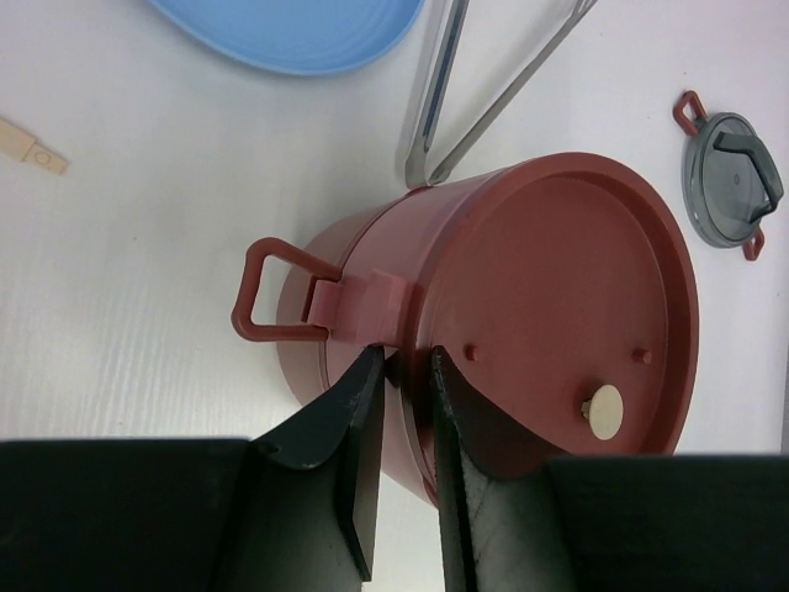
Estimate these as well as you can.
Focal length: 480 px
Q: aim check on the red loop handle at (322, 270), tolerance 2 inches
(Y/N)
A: Y
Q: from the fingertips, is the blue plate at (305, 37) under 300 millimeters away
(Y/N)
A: Y
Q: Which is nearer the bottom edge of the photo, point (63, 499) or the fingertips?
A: point (63, 499)
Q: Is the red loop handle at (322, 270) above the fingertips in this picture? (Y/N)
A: Y
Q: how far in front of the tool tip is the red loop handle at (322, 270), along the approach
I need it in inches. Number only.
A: 1.8
